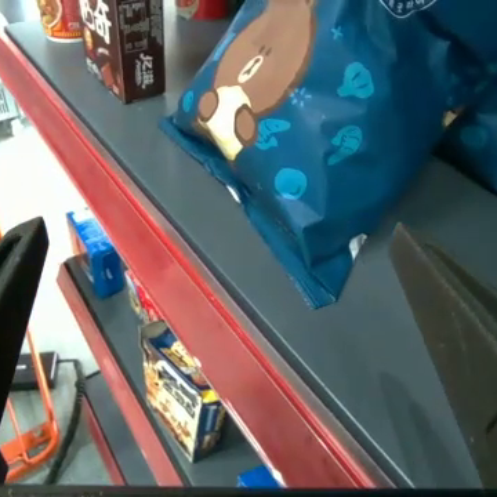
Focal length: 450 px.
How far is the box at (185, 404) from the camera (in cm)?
55.8
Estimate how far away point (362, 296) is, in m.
0.254
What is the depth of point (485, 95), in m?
0.289
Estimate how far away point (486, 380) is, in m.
0.084
